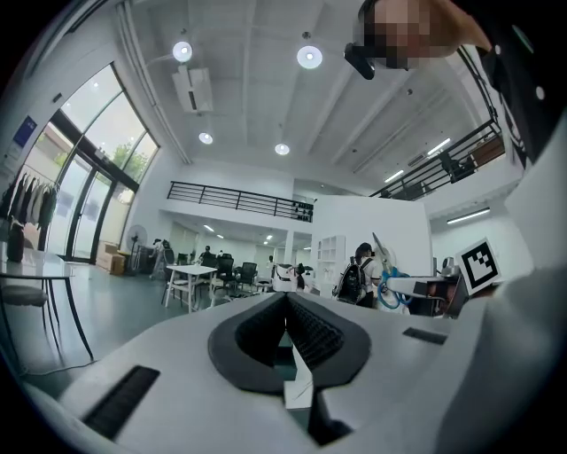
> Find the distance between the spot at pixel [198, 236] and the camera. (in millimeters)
Depth: 7817mm.
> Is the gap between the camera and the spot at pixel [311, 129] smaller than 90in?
No.
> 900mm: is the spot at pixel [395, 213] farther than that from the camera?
Yes.
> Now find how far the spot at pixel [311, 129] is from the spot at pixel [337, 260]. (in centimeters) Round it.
They're about 518cm apart.
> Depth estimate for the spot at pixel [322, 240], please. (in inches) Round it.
Roughly 147in from the viewpoint.
